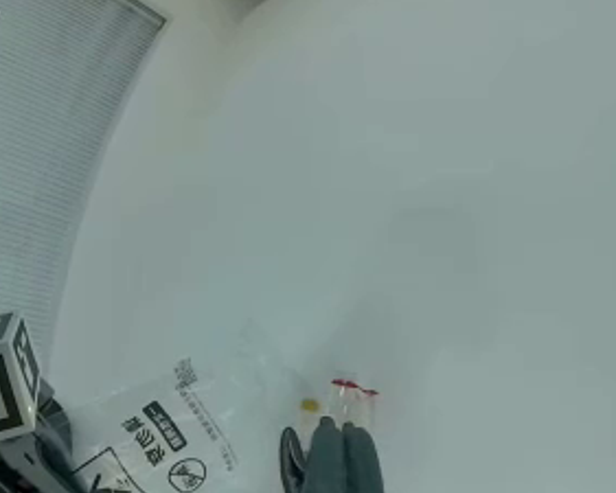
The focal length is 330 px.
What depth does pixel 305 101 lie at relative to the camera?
83.9 centimetres

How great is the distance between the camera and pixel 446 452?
1.115 feet

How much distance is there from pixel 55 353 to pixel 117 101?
998 mm

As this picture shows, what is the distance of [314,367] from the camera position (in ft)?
1.72

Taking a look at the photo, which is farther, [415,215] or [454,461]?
[415,215]

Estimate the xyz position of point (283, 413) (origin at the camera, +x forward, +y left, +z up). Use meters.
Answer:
(0.528, 0.048, -0.286)

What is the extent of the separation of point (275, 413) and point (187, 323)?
0.35 metres

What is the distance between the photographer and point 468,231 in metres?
0.45

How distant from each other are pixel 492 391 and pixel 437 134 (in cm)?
42.2

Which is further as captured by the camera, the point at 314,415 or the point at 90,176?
the point at 90,176

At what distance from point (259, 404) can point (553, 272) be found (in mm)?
532

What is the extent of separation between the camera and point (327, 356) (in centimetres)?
51.6

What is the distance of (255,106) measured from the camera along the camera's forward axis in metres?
0.96

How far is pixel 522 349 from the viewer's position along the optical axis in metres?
0.34

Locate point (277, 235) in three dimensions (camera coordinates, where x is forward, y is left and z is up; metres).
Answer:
(0.709, 0.063, 0.023)

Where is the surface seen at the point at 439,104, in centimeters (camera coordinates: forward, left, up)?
(57.8, -22.3, 26.3)

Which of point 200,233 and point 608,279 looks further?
point 200,233

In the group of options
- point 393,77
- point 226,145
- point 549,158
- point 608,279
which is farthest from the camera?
point 226,145

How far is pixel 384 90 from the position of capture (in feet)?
2.24

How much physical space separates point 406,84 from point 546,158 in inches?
13.03

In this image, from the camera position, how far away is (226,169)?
0.93 metres

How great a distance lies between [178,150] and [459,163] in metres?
0.96

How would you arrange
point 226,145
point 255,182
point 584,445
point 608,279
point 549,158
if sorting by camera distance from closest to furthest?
point 584,445
point 608,279
point 549,158
point 255,182
point 226,145
